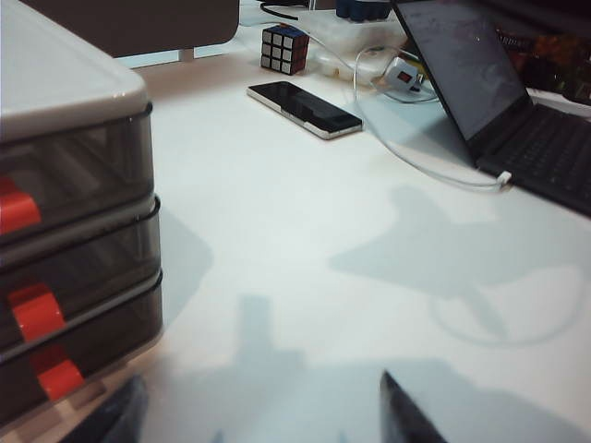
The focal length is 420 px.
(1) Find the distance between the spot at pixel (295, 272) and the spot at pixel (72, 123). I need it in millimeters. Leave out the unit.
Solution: 203
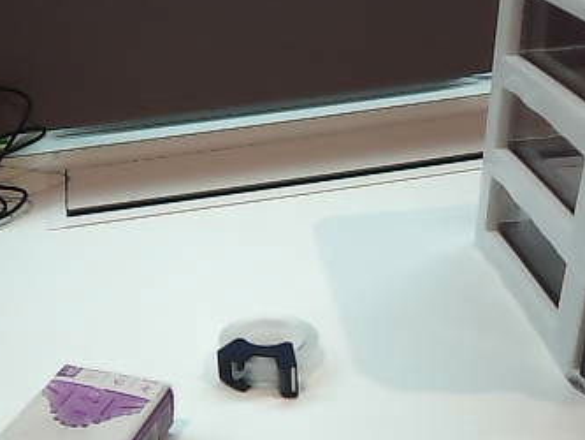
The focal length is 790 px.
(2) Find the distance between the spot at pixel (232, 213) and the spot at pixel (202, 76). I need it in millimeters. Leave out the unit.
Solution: 167
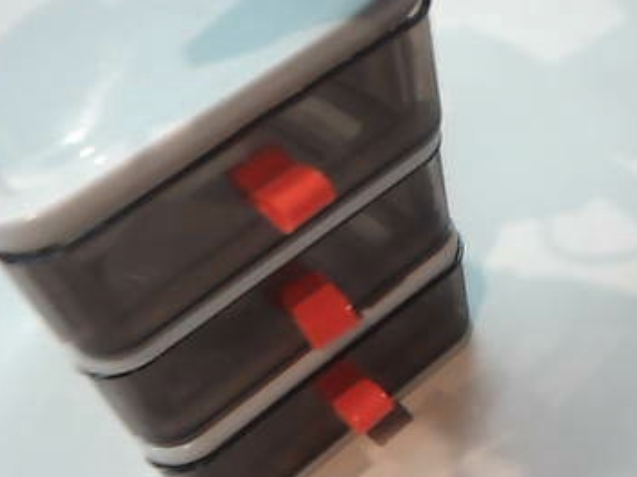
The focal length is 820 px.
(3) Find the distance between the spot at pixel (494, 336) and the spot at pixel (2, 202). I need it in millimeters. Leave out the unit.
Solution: 200
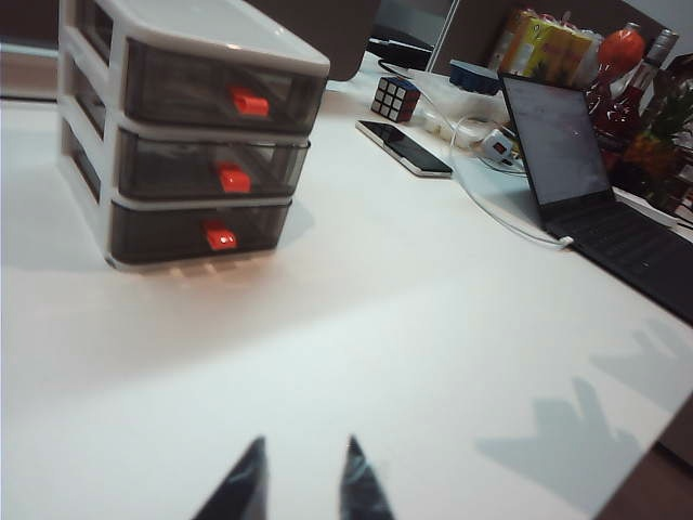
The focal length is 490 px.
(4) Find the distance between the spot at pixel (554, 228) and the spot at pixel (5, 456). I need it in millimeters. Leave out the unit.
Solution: 622
